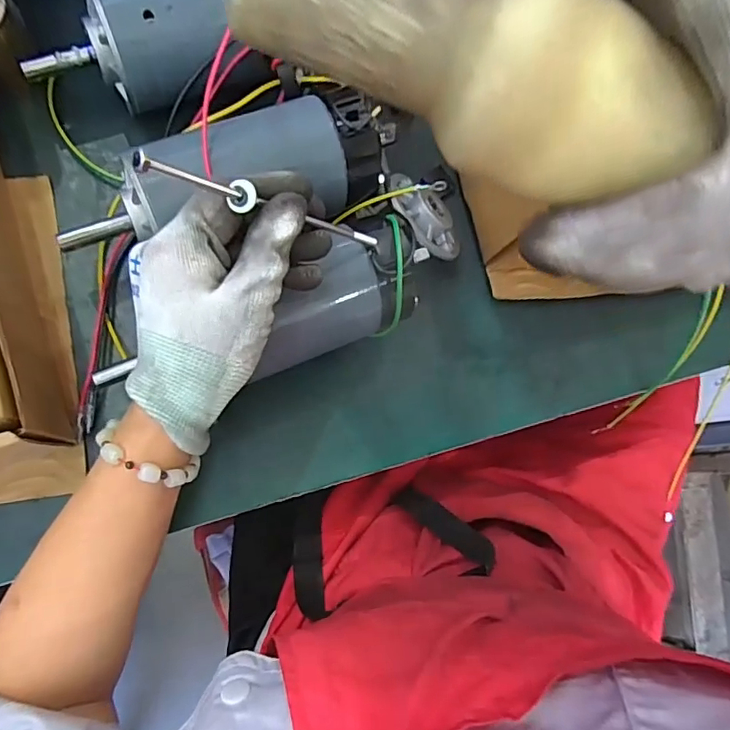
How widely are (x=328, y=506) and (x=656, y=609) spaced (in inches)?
13.17

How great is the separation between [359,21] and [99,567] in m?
0.25

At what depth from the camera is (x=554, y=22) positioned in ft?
0.47

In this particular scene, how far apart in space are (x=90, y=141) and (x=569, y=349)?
1.291 feet

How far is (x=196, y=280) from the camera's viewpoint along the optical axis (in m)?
0.24

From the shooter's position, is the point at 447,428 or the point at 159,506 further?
the point at 447,428

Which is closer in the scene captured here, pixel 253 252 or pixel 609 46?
pixel 609 46

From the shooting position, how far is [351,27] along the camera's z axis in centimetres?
14.6

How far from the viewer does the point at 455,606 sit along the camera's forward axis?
28.6 cm

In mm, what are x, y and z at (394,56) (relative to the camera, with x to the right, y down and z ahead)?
(6, -76, 150)

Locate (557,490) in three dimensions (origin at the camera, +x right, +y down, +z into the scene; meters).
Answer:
(0.189, 0.130, 0.529)

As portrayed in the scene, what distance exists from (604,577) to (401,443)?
0.23m

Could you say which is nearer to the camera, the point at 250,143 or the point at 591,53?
the point at 591,53

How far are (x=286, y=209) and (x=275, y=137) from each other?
0.12m

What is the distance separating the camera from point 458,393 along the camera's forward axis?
422mm

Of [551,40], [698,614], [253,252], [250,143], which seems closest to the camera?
[551,40]

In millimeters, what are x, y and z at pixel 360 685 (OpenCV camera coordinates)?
(-2, 148, 222)

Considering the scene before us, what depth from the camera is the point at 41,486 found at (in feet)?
1.09

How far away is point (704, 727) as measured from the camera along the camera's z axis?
191 millimetres

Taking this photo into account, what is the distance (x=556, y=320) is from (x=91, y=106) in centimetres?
38.1

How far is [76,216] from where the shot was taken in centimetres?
37.9

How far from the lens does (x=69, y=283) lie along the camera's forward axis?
0.37 meters

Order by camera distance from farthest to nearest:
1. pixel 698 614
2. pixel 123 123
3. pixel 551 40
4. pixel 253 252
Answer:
1. pixel 698 614
2. pixel 123 123
3. pixel 253 252
4. pixel 551 40
